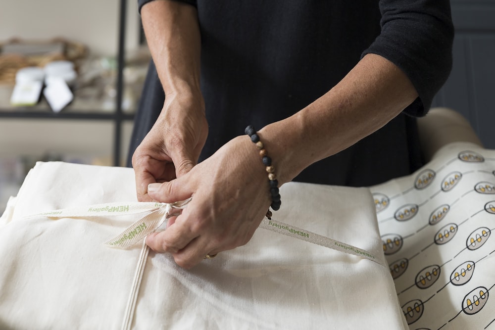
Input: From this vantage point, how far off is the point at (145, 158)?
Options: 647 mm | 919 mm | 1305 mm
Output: 647 mm
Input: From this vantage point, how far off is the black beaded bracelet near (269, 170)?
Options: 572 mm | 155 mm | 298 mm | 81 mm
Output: 572 mm
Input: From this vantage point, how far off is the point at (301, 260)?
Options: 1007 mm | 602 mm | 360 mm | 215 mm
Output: 602 mm
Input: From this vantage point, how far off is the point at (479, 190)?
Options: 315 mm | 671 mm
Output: 671 mm
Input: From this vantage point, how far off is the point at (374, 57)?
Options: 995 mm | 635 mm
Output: 635 mm
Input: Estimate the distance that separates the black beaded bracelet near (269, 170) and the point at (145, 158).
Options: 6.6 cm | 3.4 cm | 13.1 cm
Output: 13.1 cm
